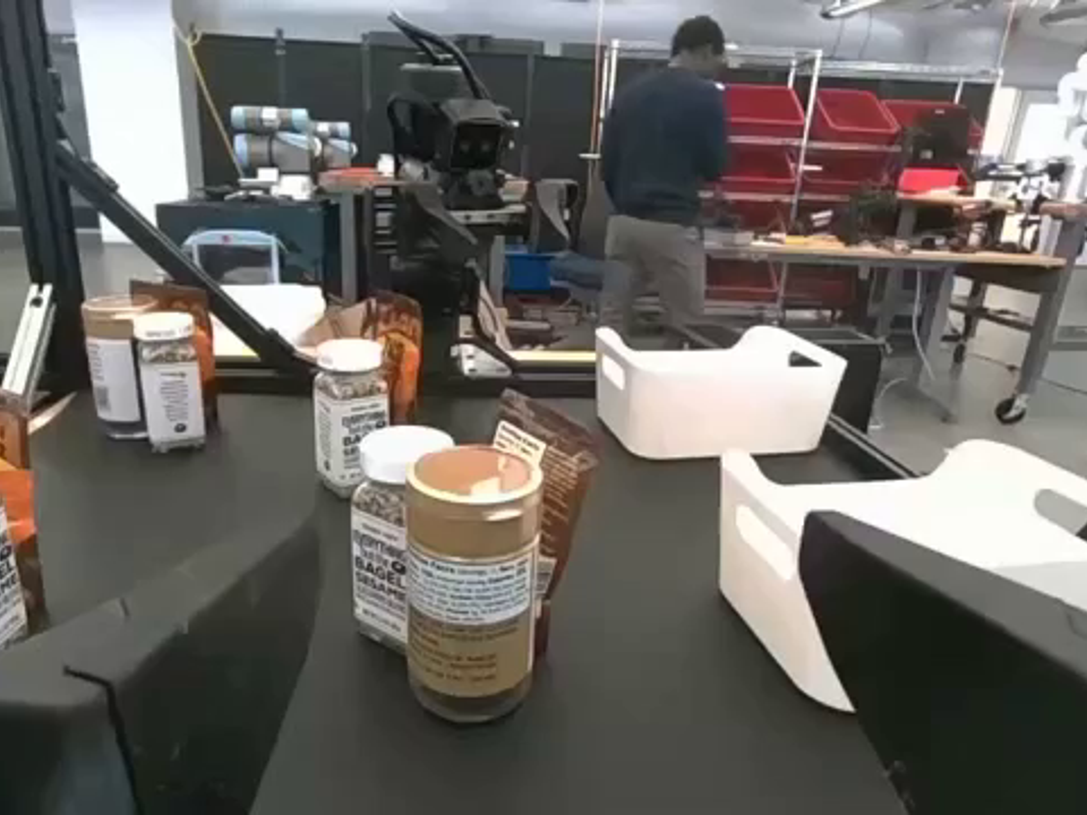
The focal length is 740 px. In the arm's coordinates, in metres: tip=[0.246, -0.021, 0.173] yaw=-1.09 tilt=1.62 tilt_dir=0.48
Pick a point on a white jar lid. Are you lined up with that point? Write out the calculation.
White jar lid: at (343, 354)
Spot straight below the gripper: below the image
Gap right in the image ≈ -0.118 m
Gap up in the image ≈ 0.397 m
Image right, in the arm's axes = (cos(yaw), sin(yaw)) = (cos(-1.09), sin(-1.09)) = (0.462, -0.887)
Image up, in the arm's axes = (-sin(yaw), cos(yaw)) = (0.887, 0.462)
Move = gap right × image right + gap up × image up = -0.118 × (0.462, -0.887) + 0.397 × (0.887, 0.462) = (0.298, 0.288) m
Target = tip + move = (0.246, -0.021) + (0.298, 0.288) = (0.544, 0.267) m
Length of the move = √(0.298² + 0.288²) = 0.414 m
Lined up (within 0.02 m)? 0.414 ≥ 0.02, so no
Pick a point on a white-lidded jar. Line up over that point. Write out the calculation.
White-lidded jar: at (383, 535)
Spot straight below the gripper: below the image
Gap right in the image ≈ -0.064 m
Gap up in the image ≈ 0.216 m
Image right, in the arm's axes = (cos(yaw), sin(yaw)) = (cos(-1.09), sin(-1.09)) = (0.462, -0.887)
Image up, in the arm's axes = (-sin(yaw), cos(yaw)) = (0.887, 0.462)
Move = gap right × image right + gap up × image up = -0.064 × (0.462, -0.887) + 0.216 × (0.887, 0.462) = (0.162, 0.157) m
Target = tip + move = (0.246, -0.021) + (0.162, 0.157) = (0.408, 0.136) m
Length of the move = √(0.162² + 0.157²) = 0.226 m
Lined up before moving (within 0.02 m)? 0.226 ≥ 0.02, so no
